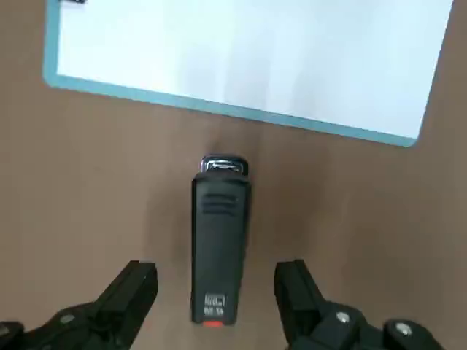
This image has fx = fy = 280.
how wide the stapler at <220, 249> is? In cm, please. Around 3.6 centimeters across.
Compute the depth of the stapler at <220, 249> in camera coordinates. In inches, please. It's 7.2 inches away.
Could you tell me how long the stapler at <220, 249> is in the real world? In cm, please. My estimate is 12.7 centimeters.
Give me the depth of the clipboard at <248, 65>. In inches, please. It's roughly 8.8 inches from the lens.
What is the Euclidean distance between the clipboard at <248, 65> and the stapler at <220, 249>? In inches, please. 5.6 inches or so.
